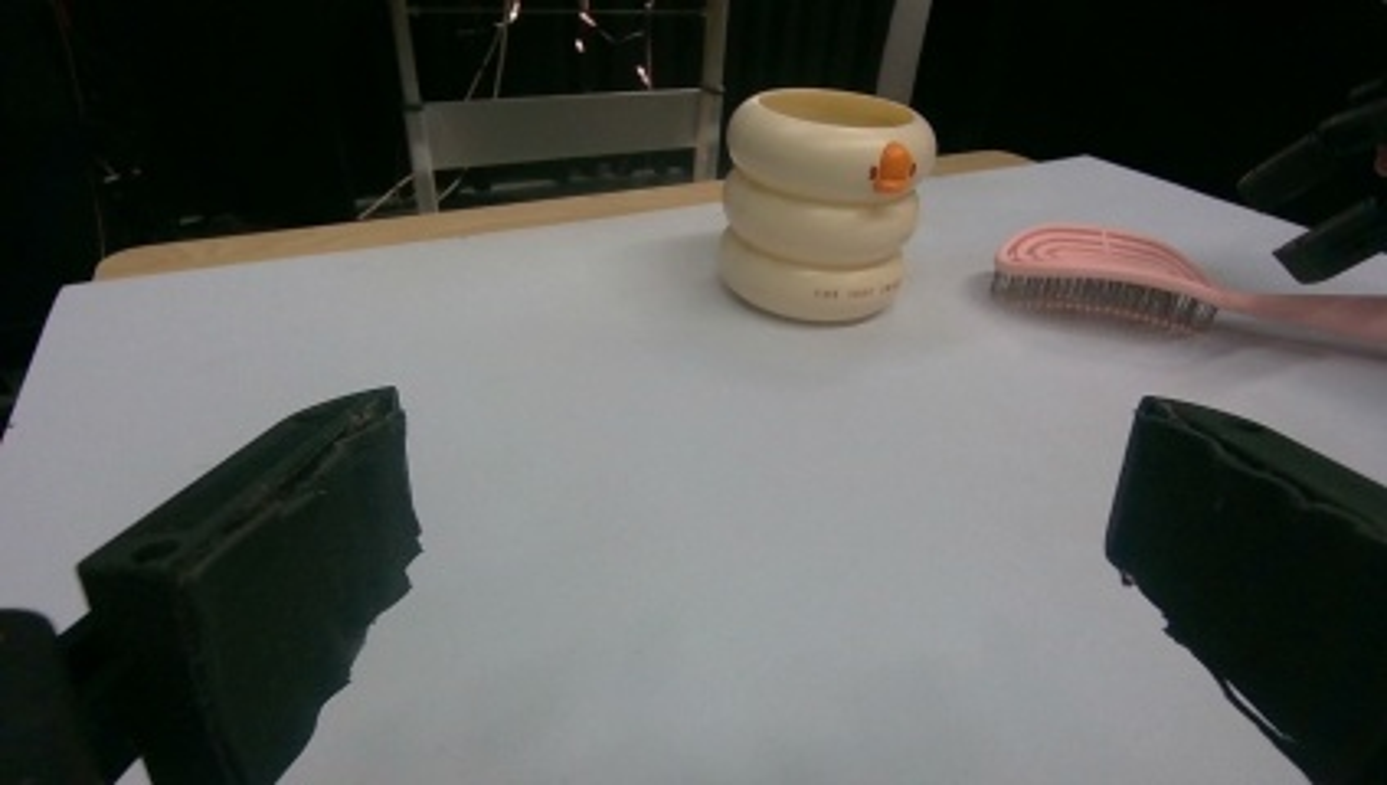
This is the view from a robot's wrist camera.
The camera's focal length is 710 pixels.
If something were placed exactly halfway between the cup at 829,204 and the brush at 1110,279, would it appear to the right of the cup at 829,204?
yes
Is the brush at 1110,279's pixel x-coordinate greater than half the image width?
yes
